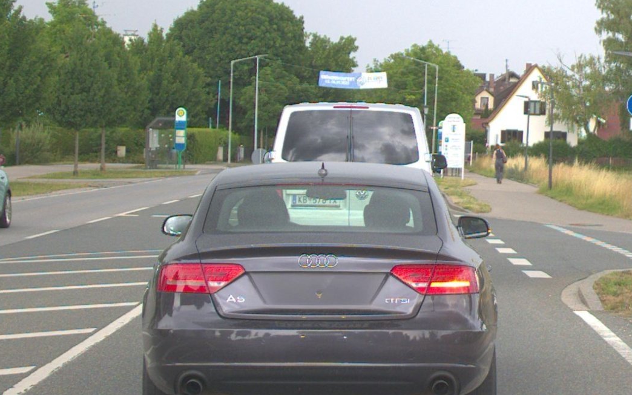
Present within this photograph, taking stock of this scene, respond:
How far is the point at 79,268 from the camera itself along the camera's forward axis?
24577 mm

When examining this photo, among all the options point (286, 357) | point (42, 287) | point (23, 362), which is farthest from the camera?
point (42, 287)

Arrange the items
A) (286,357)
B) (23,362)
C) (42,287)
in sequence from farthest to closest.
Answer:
(42,287)
(23,362)
(286,357)

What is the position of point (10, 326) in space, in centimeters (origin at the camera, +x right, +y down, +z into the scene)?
(-249, 104, 1706)

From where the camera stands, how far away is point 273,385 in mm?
9735

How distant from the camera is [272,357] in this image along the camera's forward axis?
9.67 m

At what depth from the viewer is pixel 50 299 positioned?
1967cm

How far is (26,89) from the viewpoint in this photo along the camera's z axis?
67518 mm

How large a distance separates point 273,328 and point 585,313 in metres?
9.62

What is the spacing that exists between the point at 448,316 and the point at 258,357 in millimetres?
917

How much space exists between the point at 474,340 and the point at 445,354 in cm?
19

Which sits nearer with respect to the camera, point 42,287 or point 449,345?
point 449,345

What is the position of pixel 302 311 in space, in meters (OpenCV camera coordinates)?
(-0.06, 0.52, 9.62)

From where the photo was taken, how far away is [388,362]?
9.64m

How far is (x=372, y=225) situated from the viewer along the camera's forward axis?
395 inches

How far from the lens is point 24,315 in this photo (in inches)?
715

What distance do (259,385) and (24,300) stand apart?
1046 cm

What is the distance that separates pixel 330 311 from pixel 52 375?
4.35 meters

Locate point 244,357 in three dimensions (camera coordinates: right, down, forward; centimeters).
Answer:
(-33, 74, 972)

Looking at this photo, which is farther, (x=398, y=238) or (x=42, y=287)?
(x=42, y=287)

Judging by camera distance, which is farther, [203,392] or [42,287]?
[42,287]

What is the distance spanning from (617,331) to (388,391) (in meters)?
7.60

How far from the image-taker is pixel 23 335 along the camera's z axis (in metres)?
16.3
